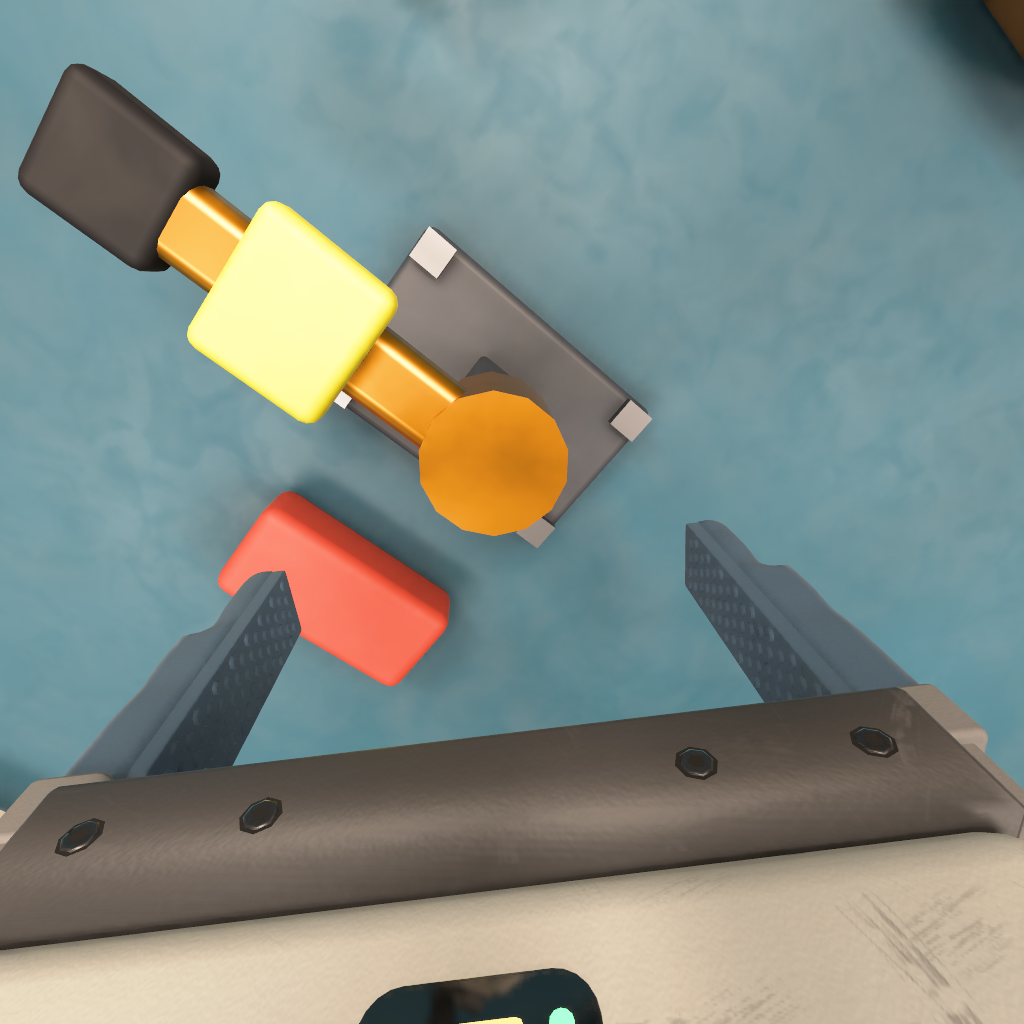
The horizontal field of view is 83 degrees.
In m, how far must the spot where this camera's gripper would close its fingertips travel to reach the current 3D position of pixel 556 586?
0.209

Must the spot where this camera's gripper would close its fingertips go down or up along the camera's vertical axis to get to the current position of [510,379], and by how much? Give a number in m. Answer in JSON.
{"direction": "up", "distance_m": 0.069}

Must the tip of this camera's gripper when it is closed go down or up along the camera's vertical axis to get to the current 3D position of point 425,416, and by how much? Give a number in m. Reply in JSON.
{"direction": "up", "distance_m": 0.051}

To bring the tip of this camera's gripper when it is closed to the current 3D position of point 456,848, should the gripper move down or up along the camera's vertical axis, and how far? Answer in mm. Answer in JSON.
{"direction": "down", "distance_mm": 16}

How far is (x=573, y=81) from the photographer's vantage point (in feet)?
0.882

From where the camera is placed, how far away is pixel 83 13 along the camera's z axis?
9.86 inches

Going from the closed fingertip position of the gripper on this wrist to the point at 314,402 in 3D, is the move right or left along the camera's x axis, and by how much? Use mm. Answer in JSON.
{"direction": "left", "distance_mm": 55}

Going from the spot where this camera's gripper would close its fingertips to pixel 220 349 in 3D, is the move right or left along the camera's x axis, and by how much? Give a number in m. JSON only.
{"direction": "left", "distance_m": 0.080}

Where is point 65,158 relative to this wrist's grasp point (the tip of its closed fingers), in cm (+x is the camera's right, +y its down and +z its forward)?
(-11.8, -11.7, -0.2)

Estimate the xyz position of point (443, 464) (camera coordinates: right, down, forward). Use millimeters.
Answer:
(-23, -16, 197)

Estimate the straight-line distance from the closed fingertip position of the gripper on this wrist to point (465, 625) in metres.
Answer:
0.220

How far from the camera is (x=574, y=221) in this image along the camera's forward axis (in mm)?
291

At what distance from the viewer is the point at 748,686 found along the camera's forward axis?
405mm

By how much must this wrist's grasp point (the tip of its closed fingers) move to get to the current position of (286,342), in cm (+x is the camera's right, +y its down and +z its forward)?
(-6.0, -6.8, 0.7)

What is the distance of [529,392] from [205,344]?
0.344 feet

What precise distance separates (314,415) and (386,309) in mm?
40

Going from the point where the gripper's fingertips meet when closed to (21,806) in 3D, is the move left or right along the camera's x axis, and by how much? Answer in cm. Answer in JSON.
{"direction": "left", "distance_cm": 6.5}

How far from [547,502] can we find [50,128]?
0.585ft

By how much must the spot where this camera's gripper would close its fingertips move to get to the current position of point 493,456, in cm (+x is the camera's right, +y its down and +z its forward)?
(0.0, -3.7, 3.4)

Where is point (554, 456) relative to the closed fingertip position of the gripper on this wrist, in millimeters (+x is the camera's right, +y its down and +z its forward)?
(21, -37, 35)
